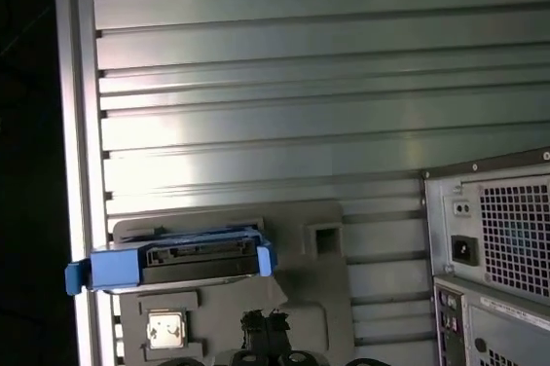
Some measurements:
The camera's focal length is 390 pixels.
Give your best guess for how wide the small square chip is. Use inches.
1.4 inches wide.
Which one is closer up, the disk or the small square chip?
The disk is closest.
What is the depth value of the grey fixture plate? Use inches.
About 14.4 inches.
